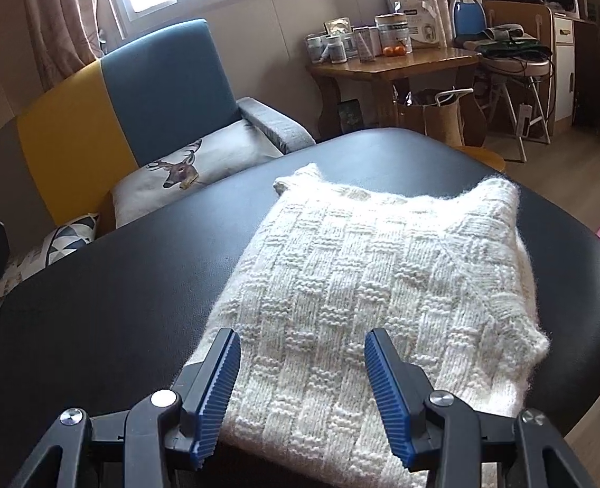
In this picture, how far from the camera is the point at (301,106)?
It's about 1.337 meters away.
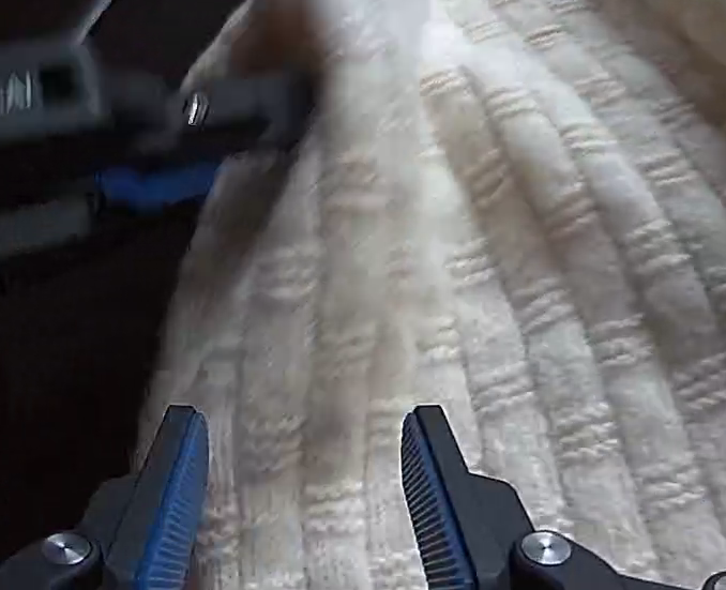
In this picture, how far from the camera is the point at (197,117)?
It's about 0.140 meters away.
